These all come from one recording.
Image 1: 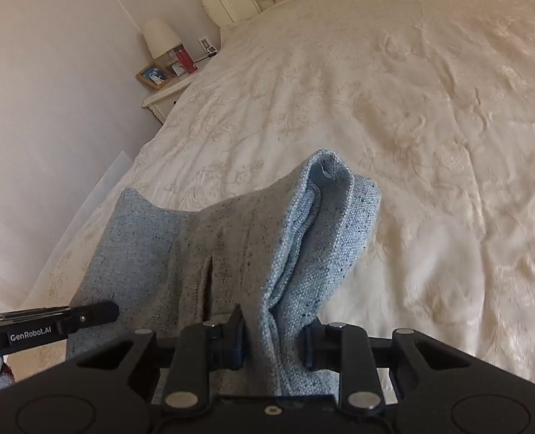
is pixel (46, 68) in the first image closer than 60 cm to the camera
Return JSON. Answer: {"estimate": false}
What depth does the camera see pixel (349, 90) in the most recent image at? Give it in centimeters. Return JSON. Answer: {"estimate_cm": 60.4}
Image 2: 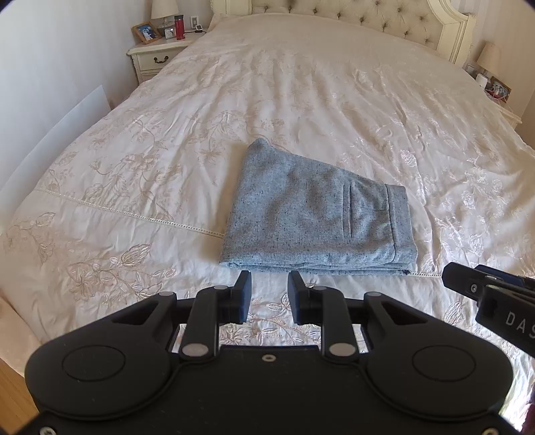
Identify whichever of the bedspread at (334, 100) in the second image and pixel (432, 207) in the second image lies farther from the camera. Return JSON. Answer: {"estimate": "bedspread at (334, 100) in the second image"}
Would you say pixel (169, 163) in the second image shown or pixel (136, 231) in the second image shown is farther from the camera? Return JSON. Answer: {"estimate": "pixel (169, 163) in the second image shown"}
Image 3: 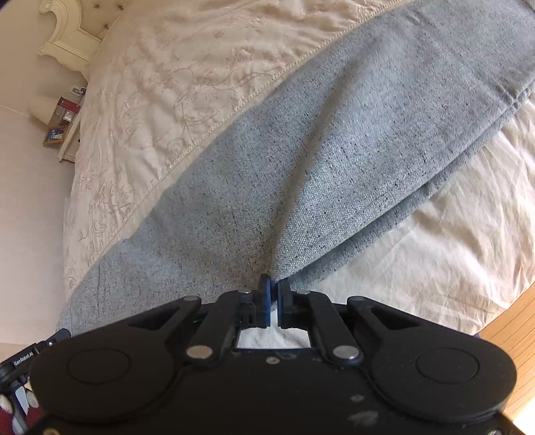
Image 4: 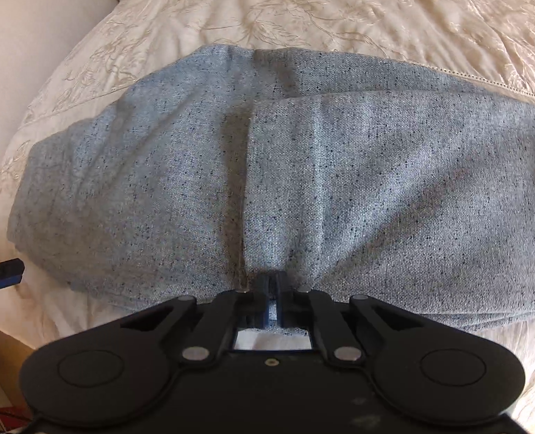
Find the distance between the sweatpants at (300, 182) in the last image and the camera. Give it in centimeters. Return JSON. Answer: {"estimate_cm": 15.5}
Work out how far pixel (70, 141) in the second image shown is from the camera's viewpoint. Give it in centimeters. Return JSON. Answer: {"estimate_cm": 100.6}
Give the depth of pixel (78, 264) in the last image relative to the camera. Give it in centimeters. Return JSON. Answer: {"estimate_cm": 18.7}
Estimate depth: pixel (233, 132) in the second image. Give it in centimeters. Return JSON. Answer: {"estimate_cm": 53.9}
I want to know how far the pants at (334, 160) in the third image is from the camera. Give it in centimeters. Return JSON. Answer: {"estimate_cm": 15.5}
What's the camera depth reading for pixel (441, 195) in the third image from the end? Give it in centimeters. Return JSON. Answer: {"estimate_cm": 46.6}
